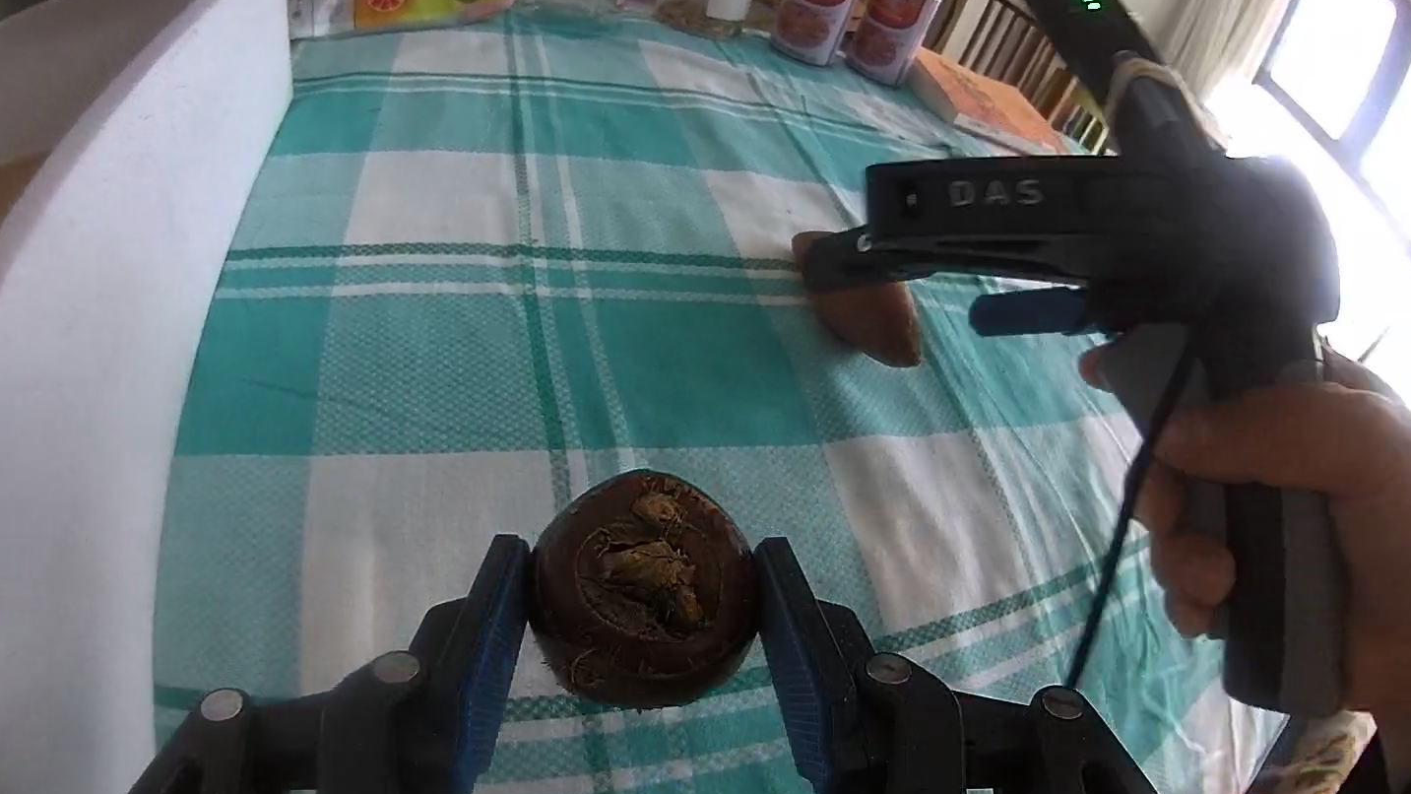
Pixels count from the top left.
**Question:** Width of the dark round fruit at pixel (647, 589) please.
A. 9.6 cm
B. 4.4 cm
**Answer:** B. 4.4 cm

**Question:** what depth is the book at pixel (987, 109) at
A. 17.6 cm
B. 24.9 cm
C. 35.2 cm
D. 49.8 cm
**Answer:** D. 49.8 cm

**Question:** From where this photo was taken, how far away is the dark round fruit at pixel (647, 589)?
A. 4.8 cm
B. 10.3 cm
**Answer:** B. 10.3 cm

